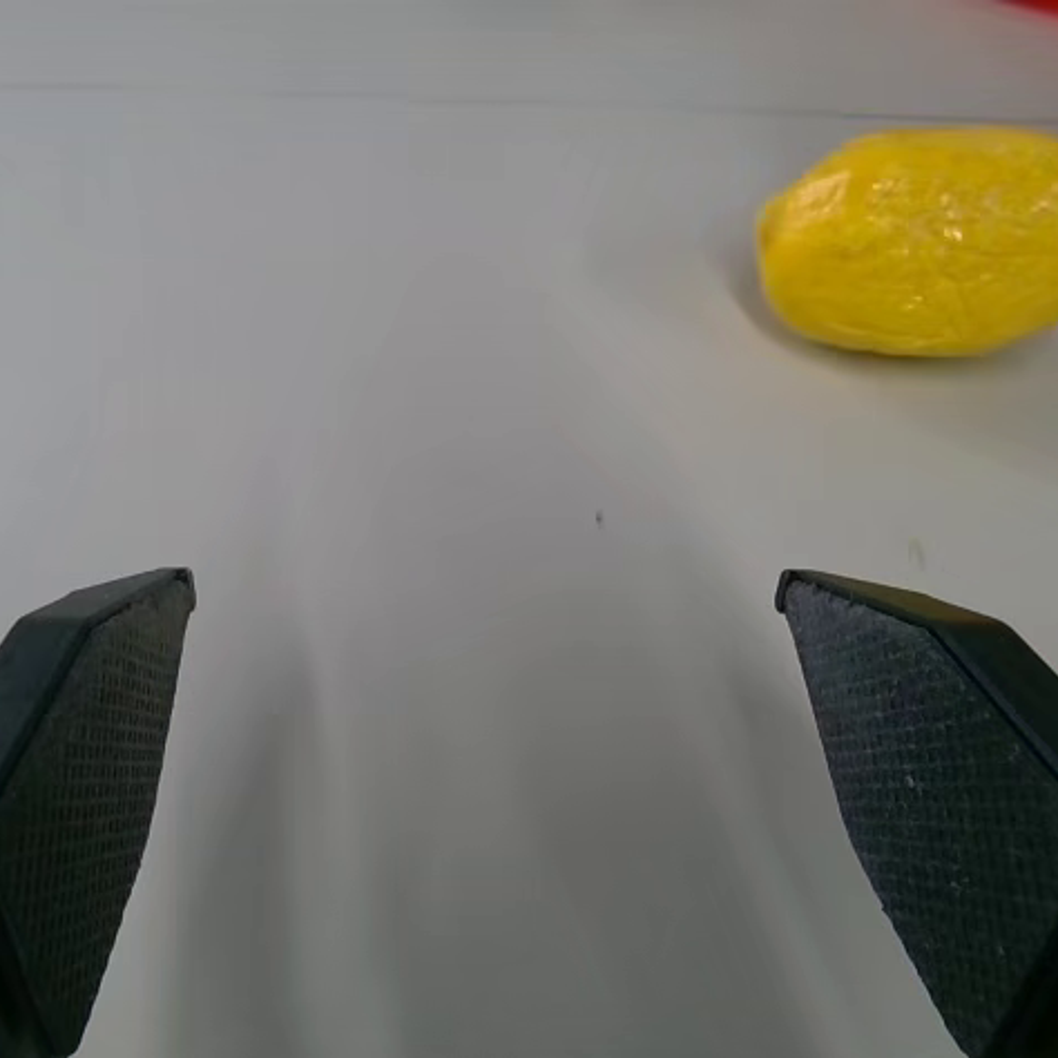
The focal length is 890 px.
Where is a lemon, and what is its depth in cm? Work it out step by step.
Pixel: (938, 237)
Edges: (934, 130), (944, 356)
Span in the image = √((944 - 934)² + (356 - 130)²) = 226 px
Actual span ≈ 4.9 cm
Distance = focal length · actual span / span in the image = 890 · 4.9 / 226 = 19.3 cm
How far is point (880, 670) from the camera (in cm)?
8.1
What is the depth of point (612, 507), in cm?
17.4
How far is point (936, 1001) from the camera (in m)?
0.07
